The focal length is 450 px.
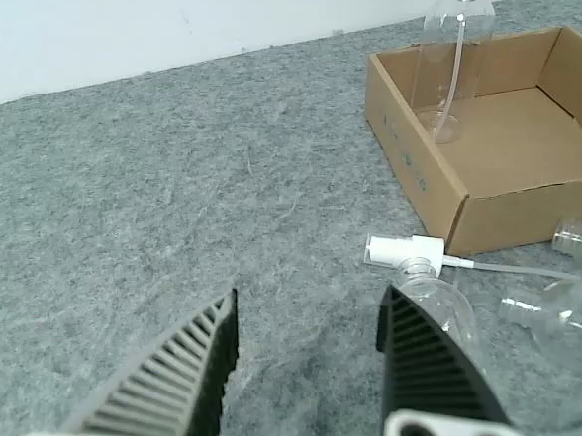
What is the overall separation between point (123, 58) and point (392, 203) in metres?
0.333

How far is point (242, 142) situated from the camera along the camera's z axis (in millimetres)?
348

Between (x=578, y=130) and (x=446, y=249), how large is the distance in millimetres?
171

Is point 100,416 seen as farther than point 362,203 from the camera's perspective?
No

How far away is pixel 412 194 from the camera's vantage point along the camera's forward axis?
28.3 cm

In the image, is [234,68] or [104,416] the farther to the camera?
[234,68]

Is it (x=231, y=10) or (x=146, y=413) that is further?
(x=231, y=10)

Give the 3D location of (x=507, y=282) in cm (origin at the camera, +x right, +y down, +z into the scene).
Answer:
(11.5, 3.4, 23.9)

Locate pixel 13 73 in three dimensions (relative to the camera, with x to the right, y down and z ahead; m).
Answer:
(-0.276, -0.144, 0.445)

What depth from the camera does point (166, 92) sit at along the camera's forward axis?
1.345 feet

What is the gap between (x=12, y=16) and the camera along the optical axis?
405 mm

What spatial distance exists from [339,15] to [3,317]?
42.1 cm

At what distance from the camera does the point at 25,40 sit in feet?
1.404

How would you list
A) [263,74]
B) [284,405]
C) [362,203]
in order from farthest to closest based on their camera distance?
[263,74] > [362,203] > [284,405]

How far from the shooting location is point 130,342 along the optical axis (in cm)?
23.7

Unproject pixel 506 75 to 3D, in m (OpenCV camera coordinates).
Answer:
(0.173, -0.115, 0.367)

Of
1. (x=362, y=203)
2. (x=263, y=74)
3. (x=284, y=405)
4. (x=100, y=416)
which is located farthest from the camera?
(x=263, y=74)

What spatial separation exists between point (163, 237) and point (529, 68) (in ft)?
1.025

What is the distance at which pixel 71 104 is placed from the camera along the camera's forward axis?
40.8 cm

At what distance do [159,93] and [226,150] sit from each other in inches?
4.54

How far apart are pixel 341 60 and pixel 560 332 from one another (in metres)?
0.307

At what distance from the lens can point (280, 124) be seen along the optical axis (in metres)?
0.362

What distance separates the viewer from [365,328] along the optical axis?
0.756ft
